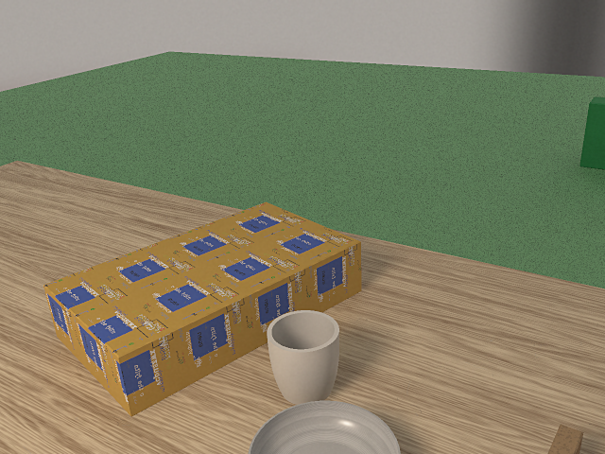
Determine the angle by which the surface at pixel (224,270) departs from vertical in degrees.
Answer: Approx. 90 deg
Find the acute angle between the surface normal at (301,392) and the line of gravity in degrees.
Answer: Approx. 79 deg
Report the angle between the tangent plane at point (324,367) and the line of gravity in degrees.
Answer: Approx. 3 deg
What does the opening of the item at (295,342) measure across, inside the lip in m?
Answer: Approx. 0.040 meters
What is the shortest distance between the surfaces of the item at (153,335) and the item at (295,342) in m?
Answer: Approx. 0.035 meters
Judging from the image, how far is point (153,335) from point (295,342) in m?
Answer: Approx. 0.093 meters
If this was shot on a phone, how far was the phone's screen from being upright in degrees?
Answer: Approx. 25 deg
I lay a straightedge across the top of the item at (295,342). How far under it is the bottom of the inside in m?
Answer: Approx. 0.041 meters
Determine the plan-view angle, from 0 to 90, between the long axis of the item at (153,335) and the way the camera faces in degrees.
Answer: Approx. 50 deg
